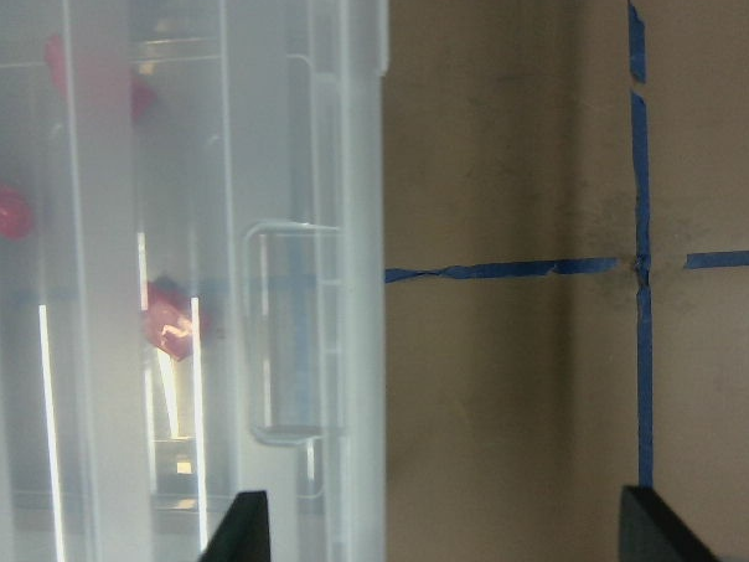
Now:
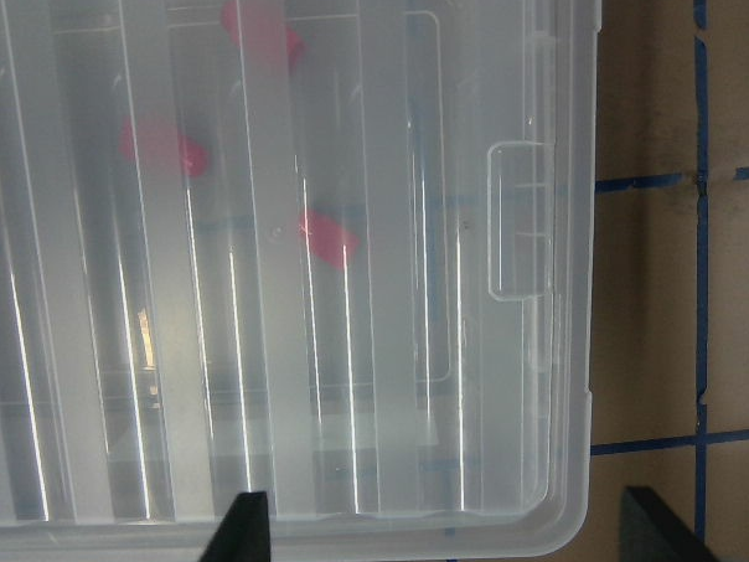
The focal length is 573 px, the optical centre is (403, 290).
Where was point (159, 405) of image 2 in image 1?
out of view
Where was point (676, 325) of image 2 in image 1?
[611, 448]
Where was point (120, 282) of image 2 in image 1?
out of view
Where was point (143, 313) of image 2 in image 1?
out of view
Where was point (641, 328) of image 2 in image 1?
[566, 448]
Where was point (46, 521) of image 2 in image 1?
out of view
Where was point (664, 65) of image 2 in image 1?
[592, 125]
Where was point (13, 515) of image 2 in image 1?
out of view
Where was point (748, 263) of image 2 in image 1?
[704, 374]
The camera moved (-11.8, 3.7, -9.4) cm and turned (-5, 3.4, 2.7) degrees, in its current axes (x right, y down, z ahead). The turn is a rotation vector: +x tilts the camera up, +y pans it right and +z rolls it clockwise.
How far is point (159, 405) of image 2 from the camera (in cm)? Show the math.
Same point in image 1: out of view, so can't triangulate
Depth ≈ 32.3 cm
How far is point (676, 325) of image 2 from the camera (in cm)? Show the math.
Same point in image 1: (611, 448)
Lens distortion: small
Corrected for the turn = (611, 448) rotated by (5, -3.4, -2.7) degrees = (575, 384)
Shift in x = 575 - 676 = -101 px
Pixels from centre = 575 - 403 = 172 px
Depth = (focal length * move right - pixels from centre * move ahead) / shift = (573 * (-11.8) - 172 * (-9.4)) / (-101) = (-6761.4 - (-1616.8)) / (-101) = -5144.6 / (-101) = 50.9 cm
